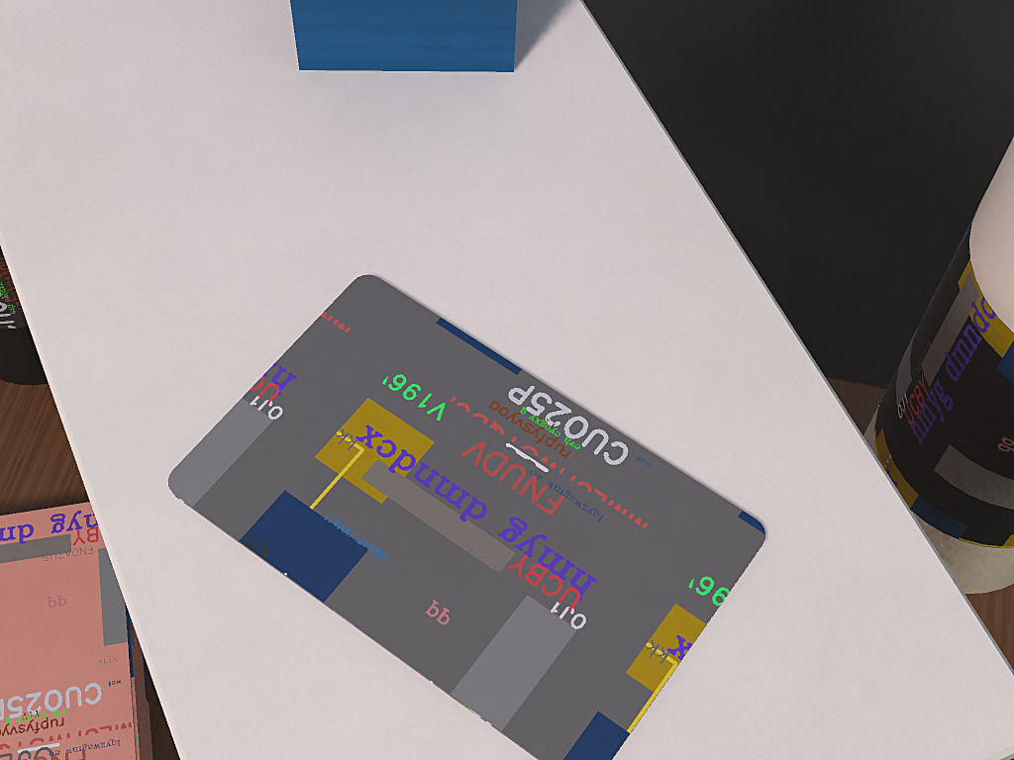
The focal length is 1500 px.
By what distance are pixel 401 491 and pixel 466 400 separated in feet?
0.067

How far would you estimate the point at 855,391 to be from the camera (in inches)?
22.42

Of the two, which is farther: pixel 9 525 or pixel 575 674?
pixel 9 525

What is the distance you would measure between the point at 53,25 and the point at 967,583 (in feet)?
1.194

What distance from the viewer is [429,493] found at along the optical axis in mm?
248

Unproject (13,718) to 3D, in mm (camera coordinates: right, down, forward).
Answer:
(-155, 106, 469)

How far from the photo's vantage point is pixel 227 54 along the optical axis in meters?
0.296

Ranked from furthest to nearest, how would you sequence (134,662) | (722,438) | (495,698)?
(134,662) > (722,438) > (495,698)

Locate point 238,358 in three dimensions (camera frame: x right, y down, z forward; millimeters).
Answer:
(-47, -4, 261)

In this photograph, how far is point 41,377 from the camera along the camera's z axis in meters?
0.556

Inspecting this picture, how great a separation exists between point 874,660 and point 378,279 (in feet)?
0.353

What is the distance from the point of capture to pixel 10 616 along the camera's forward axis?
0.486 meters

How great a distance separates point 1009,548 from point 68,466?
33.0 cm

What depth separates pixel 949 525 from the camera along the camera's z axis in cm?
49.1

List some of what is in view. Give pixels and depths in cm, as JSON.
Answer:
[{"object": "card", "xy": [471, 522], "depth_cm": 24.6}]

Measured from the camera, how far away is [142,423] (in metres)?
0.254

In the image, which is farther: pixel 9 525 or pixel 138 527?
pixel 9 525

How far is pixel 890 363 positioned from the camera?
1064 mm
